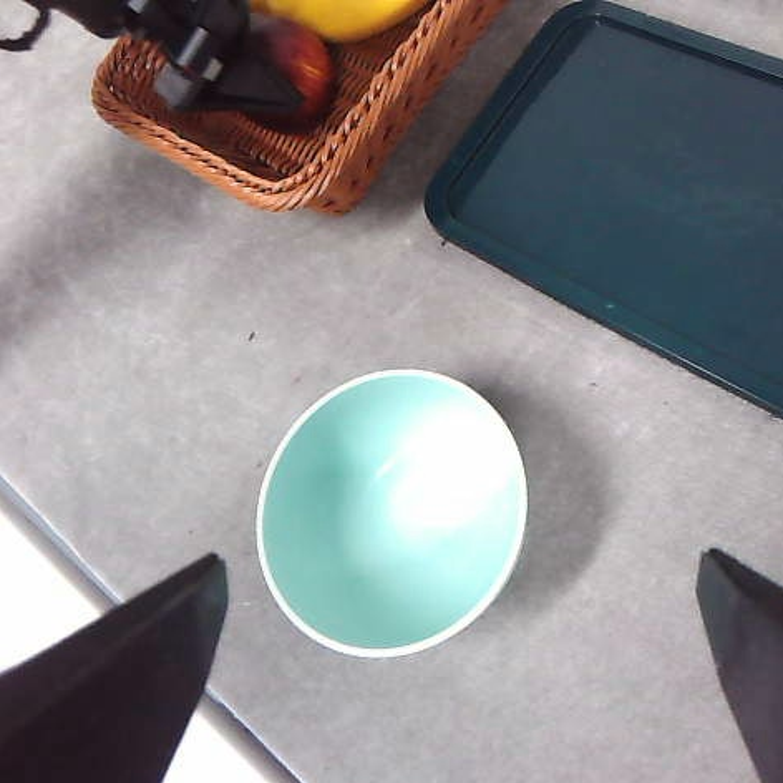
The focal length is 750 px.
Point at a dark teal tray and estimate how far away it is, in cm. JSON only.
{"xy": [760, 216], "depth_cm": 36.2}
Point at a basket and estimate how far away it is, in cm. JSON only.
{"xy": [322, 170], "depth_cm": 36.9}
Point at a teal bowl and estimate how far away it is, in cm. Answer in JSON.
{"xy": [392, 505], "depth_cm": 37.2}
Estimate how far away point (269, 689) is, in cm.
36.0
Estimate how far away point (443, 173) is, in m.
0.420
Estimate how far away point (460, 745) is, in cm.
32.7
